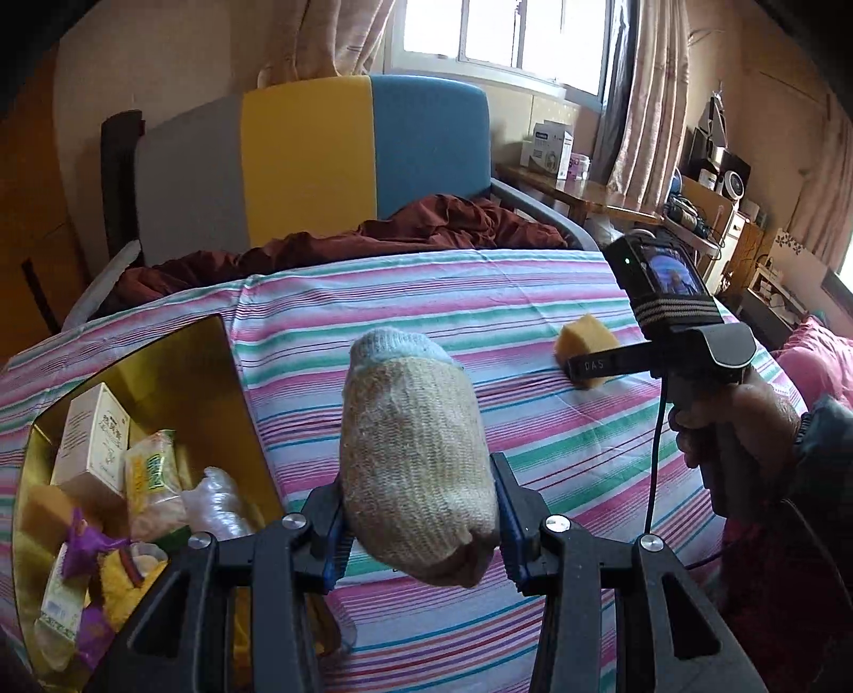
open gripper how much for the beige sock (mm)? 44 millimeters.
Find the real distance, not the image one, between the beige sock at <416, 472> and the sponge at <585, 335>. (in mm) 283 millimeters.
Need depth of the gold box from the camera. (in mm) 261 millimeters.
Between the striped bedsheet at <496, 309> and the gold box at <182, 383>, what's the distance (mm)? 358 millimeters.
